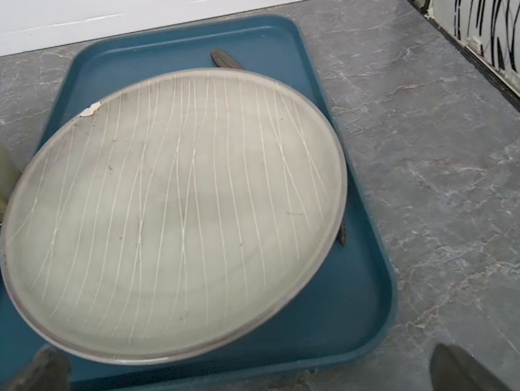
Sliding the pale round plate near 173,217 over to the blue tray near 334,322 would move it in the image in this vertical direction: down.
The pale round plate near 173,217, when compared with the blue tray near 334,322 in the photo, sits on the left.
